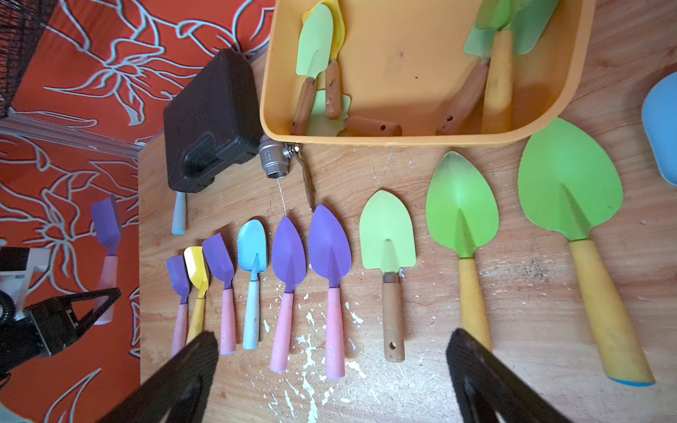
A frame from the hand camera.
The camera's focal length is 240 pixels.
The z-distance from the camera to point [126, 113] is 606 millimetres.
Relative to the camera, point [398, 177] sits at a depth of 320 millimetres.
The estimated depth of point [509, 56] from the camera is 241 millimetres.
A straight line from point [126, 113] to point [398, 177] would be 713 millimetres long.
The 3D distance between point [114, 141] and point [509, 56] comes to 950 millimetres.
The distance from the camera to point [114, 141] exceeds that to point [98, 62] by 231 millimetres.
